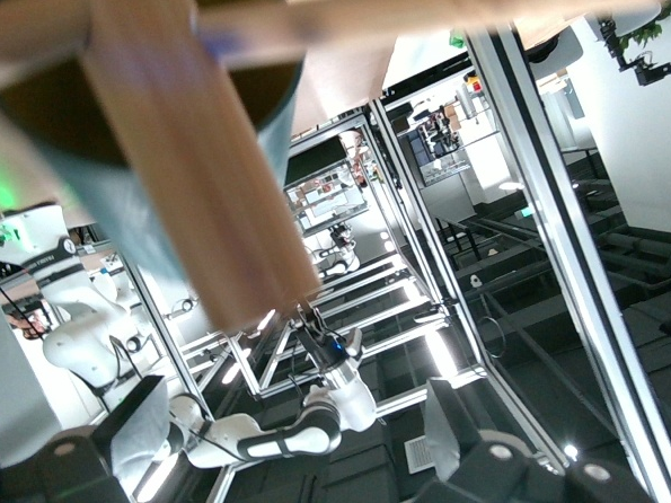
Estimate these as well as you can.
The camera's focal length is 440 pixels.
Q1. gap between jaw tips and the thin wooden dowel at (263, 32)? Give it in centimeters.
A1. 13.1 cm

